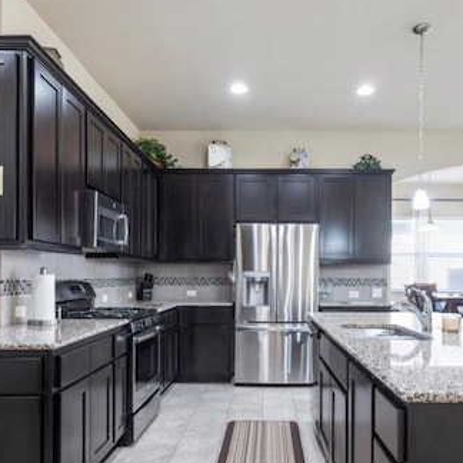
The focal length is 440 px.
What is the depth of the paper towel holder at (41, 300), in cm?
254.9
